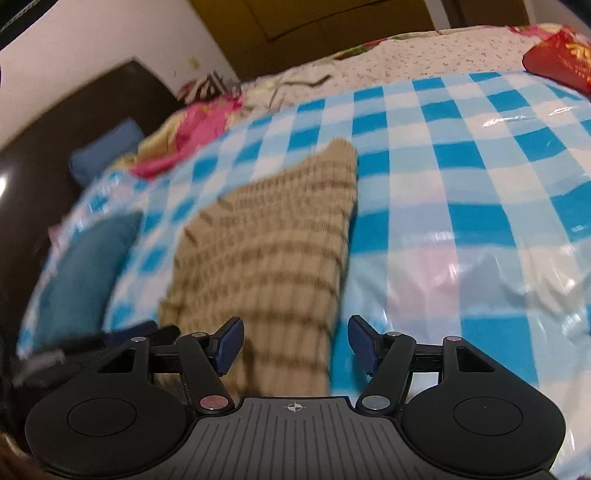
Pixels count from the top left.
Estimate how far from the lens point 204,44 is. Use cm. Roughly 165.9 cm.
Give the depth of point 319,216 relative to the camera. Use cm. Point 319,216 sits about 22.6 cm away.
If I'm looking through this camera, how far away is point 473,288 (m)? Roughly 0.167 m from the viewpoint.
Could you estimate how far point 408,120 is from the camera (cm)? Estimated at 33.5 cm.
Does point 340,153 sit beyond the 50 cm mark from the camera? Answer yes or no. No
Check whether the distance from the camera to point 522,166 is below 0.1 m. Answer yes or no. No
